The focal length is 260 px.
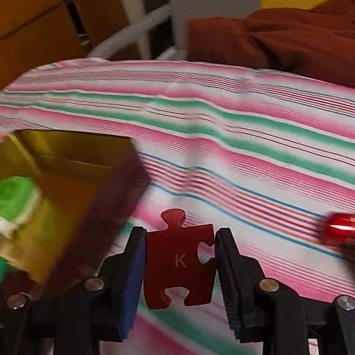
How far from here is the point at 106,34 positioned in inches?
48.30

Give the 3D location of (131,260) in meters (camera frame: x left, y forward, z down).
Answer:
(0.017, 0.096, 0.032)

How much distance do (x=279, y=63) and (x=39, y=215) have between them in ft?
1.312

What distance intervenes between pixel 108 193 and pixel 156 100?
209 millimetres

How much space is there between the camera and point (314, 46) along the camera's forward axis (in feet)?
0.986

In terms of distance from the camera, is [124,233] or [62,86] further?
[62,86]

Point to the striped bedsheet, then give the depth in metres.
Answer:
(267, 140), 0.270 metres

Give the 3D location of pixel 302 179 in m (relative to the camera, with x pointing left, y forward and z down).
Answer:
(-0.117, 0.229, 0.003)

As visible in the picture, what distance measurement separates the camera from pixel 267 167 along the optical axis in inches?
9.75

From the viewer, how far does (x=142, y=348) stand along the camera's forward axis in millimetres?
163

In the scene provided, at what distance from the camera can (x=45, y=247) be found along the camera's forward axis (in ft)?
0.829

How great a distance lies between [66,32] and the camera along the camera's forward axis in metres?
1.039

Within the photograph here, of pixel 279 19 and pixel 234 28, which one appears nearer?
pixel 234 28

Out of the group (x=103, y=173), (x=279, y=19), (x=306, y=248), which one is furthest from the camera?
(x=279, y=19)

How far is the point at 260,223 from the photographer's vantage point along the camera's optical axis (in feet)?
0.694

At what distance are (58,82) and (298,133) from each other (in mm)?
566

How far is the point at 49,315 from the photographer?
67 mm

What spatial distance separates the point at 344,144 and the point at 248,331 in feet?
0.817
